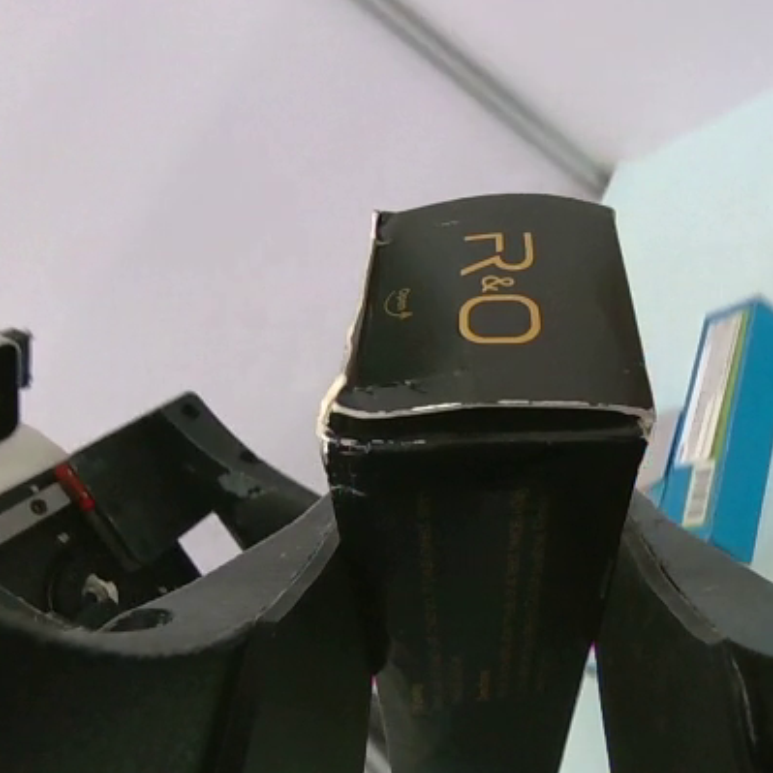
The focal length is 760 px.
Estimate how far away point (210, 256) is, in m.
0.789
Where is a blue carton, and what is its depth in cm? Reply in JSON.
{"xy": [711, 489], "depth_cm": 46.6}
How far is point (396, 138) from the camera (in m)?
0.889
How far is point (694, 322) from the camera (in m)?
0.651
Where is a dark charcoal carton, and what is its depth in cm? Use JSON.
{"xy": [489, 411], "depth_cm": 8.2}
